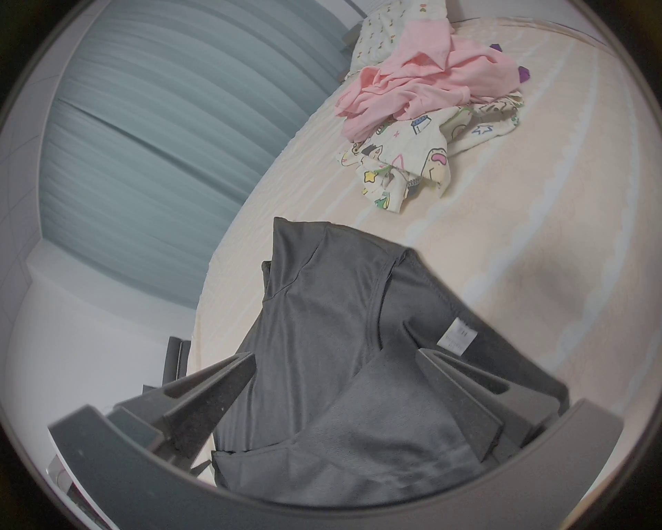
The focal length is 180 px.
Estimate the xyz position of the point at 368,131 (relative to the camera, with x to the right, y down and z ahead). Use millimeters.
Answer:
(56, -200, 227)

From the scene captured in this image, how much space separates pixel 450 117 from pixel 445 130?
0.028m

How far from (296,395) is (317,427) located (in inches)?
1.90

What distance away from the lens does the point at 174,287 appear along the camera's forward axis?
1727 mm

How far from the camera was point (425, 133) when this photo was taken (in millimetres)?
127

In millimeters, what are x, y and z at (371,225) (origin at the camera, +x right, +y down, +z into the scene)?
(49, -48, 212)

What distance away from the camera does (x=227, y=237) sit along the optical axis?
1052mm

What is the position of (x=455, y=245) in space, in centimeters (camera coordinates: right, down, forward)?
(10.8, -1.7, 13.6)

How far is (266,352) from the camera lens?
25.8cm

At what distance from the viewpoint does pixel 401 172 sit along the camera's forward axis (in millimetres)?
168

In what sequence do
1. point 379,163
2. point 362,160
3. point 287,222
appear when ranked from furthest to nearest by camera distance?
point 287,222 > point 362,160 > point 379,163

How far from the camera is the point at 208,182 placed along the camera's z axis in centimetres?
119.0

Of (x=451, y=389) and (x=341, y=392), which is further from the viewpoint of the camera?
(x=341, y=392)

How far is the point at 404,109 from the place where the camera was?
154 mm

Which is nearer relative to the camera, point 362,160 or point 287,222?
point 362,160

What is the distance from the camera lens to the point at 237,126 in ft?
3.275

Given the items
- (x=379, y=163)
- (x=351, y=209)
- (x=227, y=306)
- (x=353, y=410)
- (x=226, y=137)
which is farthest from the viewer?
(x=226, y=137)

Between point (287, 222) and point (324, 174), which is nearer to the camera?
point (287, 222)

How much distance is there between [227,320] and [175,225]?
150.6 centimetres

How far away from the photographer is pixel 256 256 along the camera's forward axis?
0.463m

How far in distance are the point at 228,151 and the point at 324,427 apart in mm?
1597

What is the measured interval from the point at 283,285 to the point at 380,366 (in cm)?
20.0

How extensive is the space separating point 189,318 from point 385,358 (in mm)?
2711
